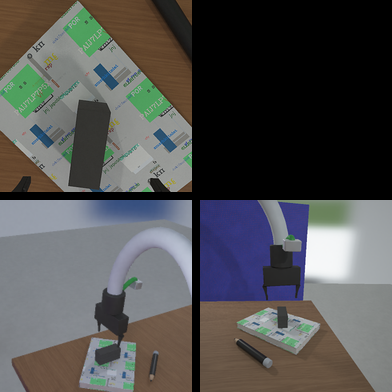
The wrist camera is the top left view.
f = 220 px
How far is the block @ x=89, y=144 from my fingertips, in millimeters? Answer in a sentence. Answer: The Euclidean distance from the gripper fingertips to the block @ x=89, y=144 is 42 millimeters.
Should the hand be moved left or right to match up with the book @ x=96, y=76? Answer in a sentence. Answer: Horizontally, the book @ x=96, y=76 is offset from the gripper to the right.
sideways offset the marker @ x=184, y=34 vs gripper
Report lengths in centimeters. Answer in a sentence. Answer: Laterally, the marker @ x=184, y=34 lies away from the gripper tips by 9.8 centimeters right.
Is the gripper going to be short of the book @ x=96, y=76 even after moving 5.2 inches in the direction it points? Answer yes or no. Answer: No.
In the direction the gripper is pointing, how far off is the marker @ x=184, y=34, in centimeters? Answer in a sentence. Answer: The gripper's remaining advance to be level with the marker @ x=184, y=34 is 7.7 centimeters.
